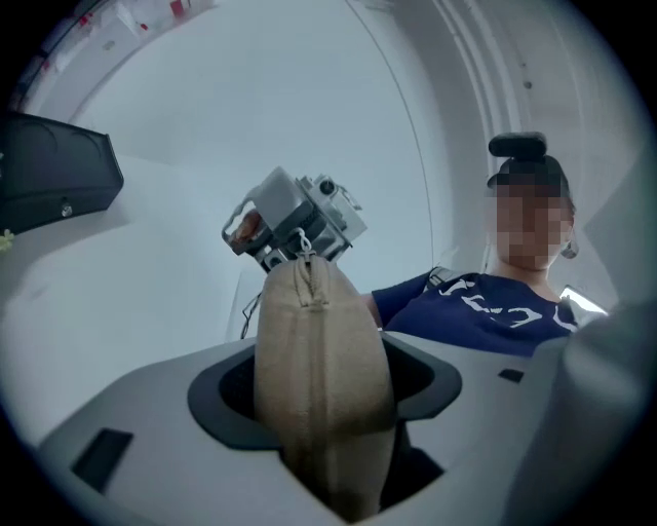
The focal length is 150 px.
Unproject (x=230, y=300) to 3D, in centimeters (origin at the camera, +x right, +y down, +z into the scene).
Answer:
(-50.4, 21.5, 72.4)

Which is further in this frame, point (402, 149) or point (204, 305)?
point (402, 149)

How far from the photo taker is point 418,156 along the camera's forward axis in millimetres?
911

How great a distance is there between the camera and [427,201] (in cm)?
109.8

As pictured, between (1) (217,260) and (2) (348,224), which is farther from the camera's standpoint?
(1) (217,260)

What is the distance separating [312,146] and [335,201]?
2.310ft

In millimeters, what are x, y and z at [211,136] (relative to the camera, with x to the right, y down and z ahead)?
(-514, -554, 488)

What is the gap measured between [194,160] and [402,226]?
131.8cm

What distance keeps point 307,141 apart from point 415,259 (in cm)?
123.3

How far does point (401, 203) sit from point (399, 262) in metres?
0.471

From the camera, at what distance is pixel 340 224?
0.186 m

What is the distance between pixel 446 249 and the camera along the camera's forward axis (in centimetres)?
145.1

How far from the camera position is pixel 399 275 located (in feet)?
4.184

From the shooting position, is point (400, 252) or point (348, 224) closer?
point (348, 224)

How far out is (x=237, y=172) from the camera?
598mm

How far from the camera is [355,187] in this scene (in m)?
0.839

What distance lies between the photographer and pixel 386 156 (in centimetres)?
83.1
